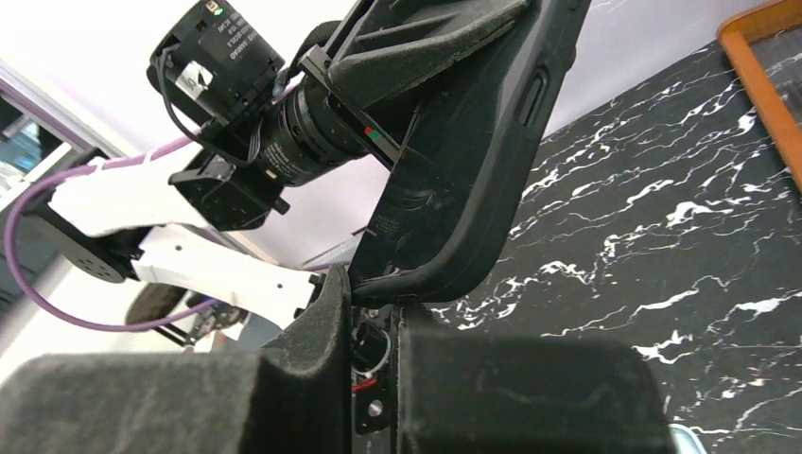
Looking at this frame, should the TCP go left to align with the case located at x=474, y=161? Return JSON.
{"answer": false}
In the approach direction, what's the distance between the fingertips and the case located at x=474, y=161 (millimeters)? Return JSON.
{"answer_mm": 8}
